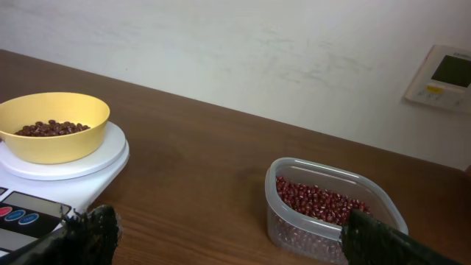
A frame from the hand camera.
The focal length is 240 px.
> Give the horizontal offset in the image from the fingertips to the container at x=302, y=234. (Unit: m) Answer in JSON. Positive means right.
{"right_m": 0.075}
> Give the lateral move that would center the gripper on the scale at x=46, y=191. (Unit: m) Answer in JSON. Count right as positive.
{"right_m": -0.210}
> Is the container at x=302, y=234 still farther away than 0.18 meters along the line the tool tip is pointing? Answer in JSON.
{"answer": false}
